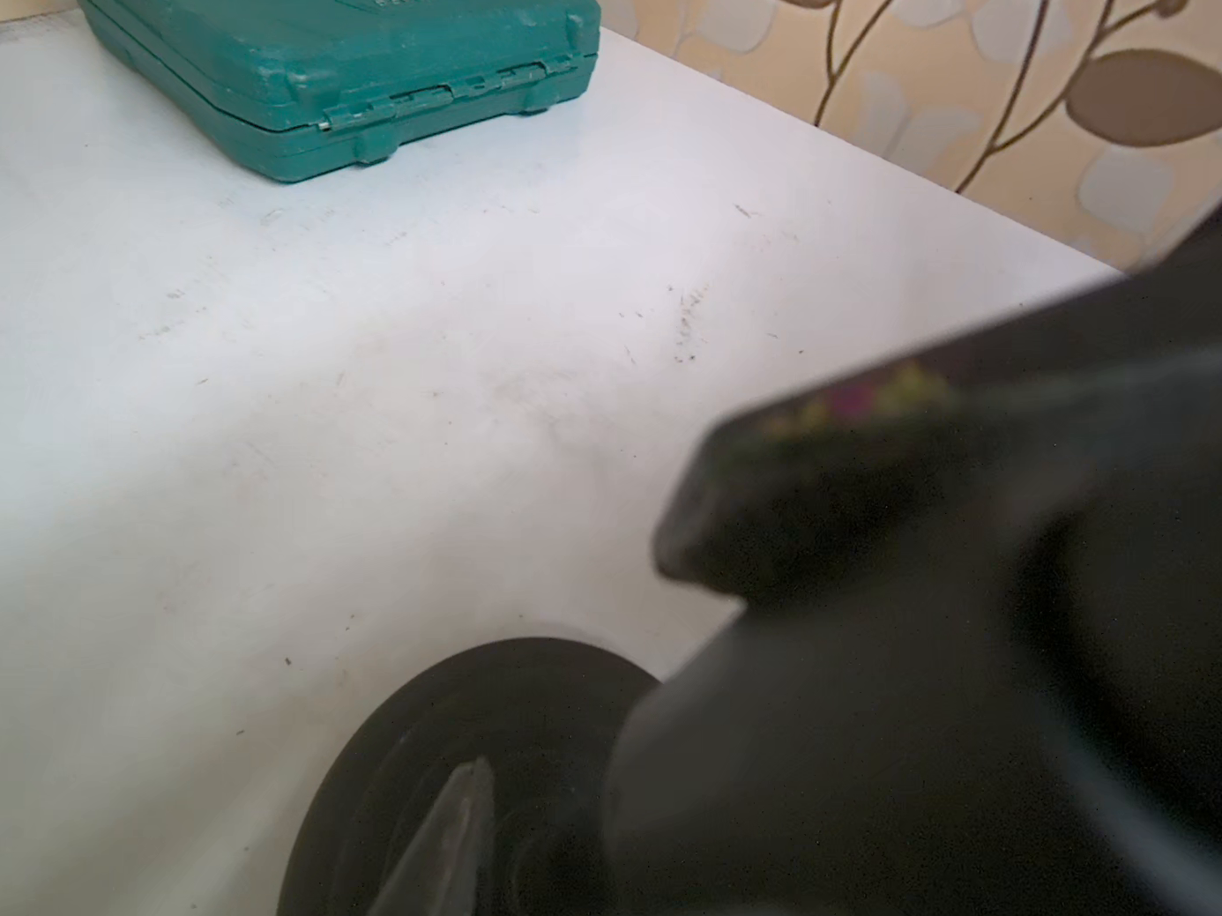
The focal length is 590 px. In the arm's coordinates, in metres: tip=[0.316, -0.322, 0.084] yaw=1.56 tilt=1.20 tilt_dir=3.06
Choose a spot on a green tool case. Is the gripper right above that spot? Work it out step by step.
Green tool case: pixel (321, 50)
Going straight down, the gripper lands at: (533, 876)
Gap right in the picture ≈ -0.121 m
Gap up in the picture ≈ 0.279 m
Picture right, in the arm's axes = (cos(yaw), sin(yaw)) = (cos(1.56), sin(1.56)) = (0.011, 1.000)
Picture up, in the arm's axes = (-sin(yaw), cos(yaw)) = (-1.000, 0.011)
Move = gap right × picture right + gap up × picture up = -0.121 × (0.011, 1.000) + 0.279 × (-1.000, 0.011) = (-0.280, -0.118) m
Goal = tip + move = (0.316, -0.322) + (-0.280, -0.118) = (0.036, -0.440) m
Distance to move = √((-0.280)² + (-0.118)²) = 0.304 m
Lined up (within 0.02 m)? 0.304 ≥ 0.02, so no
